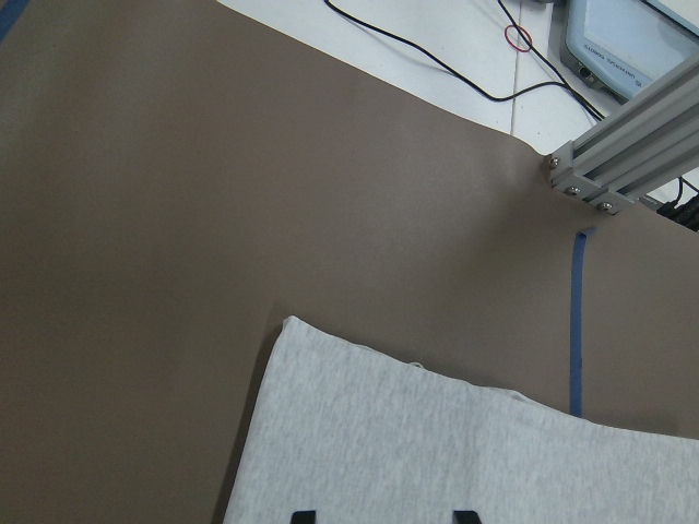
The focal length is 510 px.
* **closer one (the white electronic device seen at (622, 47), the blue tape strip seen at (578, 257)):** the blue tape strip
